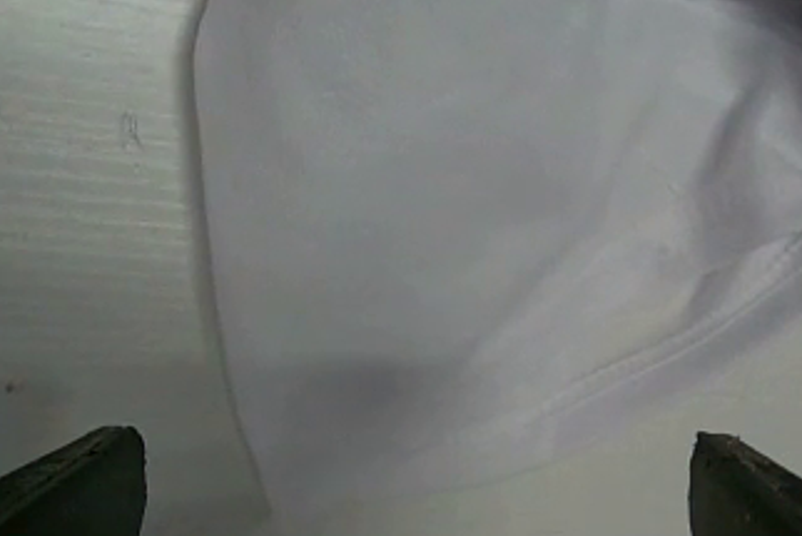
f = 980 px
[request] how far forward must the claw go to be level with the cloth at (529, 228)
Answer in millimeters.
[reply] 78 mm
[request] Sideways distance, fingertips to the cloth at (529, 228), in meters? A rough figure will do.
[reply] right 0.02 m
